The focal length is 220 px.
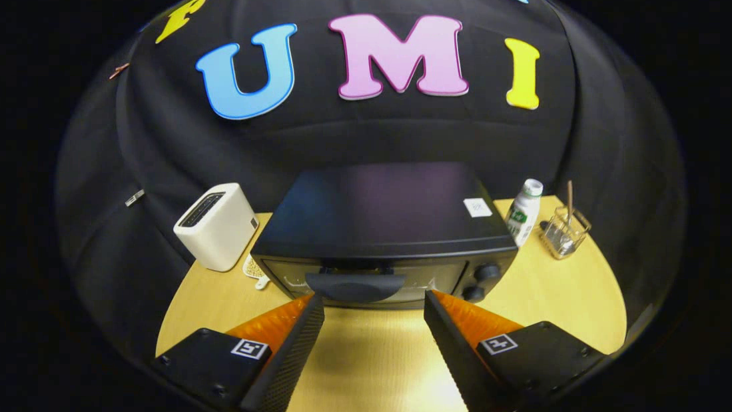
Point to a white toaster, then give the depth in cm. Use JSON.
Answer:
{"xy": [216, 226], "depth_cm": 39.0}

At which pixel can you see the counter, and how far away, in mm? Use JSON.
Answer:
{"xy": [375, 365], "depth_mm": 237}

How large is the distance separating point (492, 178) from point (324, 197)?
27.84 inches

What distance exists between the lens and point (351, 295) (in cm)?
19.8

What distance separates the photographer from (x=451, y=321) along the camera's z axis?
95 millimetres

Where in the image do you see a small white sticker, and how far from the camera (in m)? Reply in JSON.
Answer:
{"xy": [478, 207], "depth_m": 0.251}

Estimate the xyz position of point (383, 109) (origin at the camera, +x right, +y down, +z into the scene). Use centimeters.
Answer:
(5.1, -32.7, 58.3)

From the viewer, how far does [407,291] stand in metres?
0.25

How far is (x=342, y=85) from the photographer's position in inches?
20.85

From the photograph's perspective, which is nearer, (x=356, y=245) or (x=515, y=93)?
(x=356, y=245)

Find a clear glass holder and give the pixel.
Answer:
(563,231)

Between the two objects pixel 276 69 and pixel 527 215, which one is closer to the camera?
pixel 527 215

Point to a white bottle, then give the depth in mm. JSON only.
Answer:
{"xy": [524, 212], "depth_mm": 312}

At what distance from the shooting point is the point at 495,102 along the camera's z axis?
563mm

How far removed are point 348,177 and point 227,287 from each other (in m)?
0.38

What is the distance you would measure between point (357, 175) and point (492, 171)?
24.65 inches

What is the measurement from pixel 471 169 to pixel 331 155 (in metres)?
0.45

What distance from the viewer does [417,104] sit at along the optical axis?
57.6cm

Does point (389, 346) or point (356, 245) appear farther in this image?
point (389, 346)

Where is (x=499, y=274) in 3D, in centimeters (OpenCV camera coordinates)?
(15.2, 9.0, 20.6)

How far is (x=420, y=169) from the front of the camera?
34.8 centimetres

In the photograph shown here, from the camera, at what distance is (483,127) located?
0.62 meters
